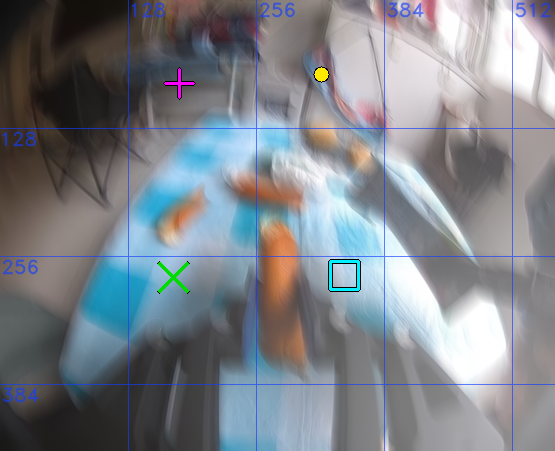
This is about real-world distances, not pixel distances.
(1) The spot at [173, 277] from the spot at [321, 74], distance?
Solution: 1158 millimeters
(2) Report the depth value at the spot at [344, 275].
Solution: 188 millimeters
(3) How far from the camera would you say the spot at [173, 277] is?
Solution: 155 millimeters
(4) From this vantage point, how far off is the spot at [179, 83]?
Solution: 1117 millimeters
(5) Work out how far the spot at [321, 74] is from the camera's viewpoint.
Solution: 896 millimeters
